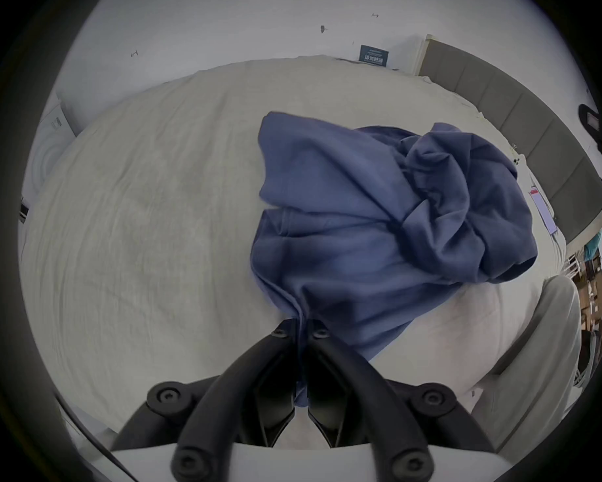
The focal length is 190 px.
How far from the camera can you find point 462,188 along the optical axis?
119 millimetres

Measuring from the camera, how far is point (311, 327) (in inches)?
3.62

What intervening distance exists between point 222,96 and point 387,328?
1.458 feet

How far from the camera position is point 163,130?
22.3cm

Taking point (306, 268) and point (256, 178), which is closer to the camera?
point (306, 268)

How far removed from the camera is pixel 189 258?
0.437 ft

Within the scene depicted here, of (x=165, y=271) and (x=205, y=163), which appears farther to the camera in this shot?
(x=205, y=163)

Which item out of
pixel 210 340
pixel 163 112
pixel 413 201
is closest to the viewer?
pixel 210 340

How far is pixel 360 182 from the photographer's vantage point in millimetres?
143

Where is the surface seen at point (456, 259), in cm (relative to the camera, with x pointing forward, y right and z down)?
(12.3, 13.3, 1.6)

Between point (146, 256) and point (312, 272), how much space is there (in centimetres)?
14.8

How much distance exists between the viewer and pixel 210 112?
241mm

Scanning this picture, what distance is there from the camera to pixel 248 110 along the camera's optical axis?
0.790 feet

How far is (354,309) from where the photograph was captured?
0.396 feet

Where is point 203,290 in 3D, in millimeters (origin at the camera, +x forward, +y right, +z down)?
(124, -73, 37)

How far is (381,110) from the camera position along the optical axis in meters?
0.273

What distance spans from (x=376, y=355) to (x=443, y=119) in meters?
0.526

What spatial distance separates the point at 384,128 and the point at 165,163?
30.2cm

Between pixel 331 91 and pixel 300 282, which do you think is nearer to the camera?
pixel 300 282

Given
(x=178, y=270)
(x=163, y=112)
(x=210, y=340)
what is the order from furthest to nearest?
(x=163, y=112)
(x=178, y=270)
(x=210, y=340)

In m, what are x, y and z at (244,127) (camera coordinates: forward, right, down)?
(0.216, -0.077, -0.155)

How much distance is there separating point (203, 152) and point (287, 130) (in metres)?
0.117

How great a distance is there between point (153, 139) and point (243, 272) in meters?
0.286
